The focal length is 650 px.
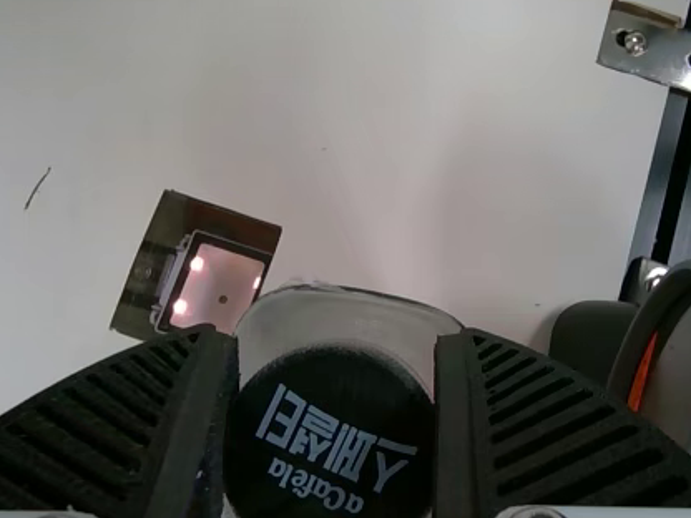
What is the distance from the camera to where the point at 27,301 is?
0.998 feet

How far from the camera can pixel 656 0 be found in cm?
33.1

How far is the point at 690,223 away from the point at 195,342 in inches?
11.16

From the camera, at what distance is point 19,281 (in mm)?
306

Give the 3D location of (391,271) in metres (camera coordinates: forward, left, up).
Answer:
(0.305, -0.022, -0.006)

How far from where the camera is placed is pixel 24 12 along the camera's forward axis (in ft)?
1.08

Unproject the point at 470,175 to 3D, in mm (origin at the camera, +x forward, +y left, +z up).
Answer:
(314, -61, 40)

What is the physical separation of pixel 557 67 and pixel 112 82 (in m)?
0.22

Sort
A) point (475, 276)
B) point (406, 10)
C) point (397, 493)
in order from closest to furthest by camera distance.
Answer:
point (397, 493) → point (475, 276) → point (406, 10)

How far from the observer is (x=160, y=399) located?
0.10 metres

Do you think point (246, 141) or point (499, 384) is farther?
point (246, 141)

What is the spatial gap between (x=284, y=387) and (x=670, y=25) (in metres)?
0.31

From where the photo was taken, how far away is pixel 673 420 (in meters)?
0.21

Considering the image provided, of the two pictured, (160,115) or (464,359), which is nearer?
(464,359)

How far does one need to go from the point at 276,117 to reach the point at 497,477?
0.26 meters

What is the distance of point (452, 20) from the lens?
0.33 meters

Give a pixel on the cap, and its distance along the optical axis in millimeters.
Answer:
(329, 457), 112 millimeters

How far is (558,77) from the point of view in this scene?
32.3 cm
